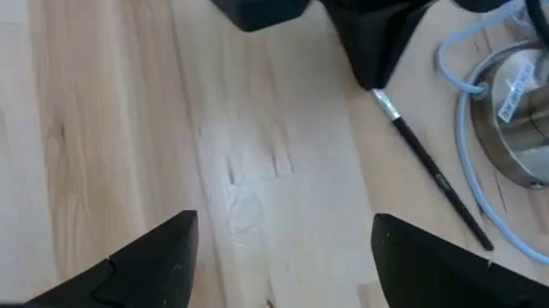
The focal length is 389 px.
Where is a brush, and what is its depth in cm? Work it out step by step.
Position in the image: (423, 153)
Edge pixels: (375, 89), (490, 251)
Size in pixels = √((490 − 375)² + (251 − 89)²) = 199 px
Real size ≈ 12.8 cm
Distance from the camera = focal length × real size ÷ size in pixels = 389 × 12.8 ÷ 199 = 25.0 cm
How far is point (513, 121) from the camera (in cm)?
25.4
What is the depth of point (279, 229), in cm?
21.8
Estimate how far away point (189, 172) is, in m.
0.212
